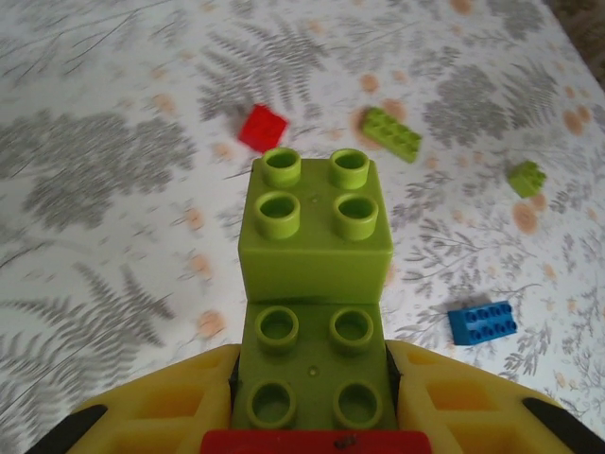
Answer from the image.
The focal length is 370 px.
**In a horizontally flipped copy of this image, which side of the green brick at (305,364) would the blue brick at (482,323) be on, right or left?**
Left.

**A gripper sweeps horizontally across the image from the left edge to the right edge. Which does it pass first, the blue brick at (482,323) or the lime brick at (379,125)?**
The lime brick.

**Judging sizes from this photo as if everything were the same distance away, would you underestimate or overestimate the size of the green brick at (305,364) relative to the blue brick at (482,323)?**
Overestimate.

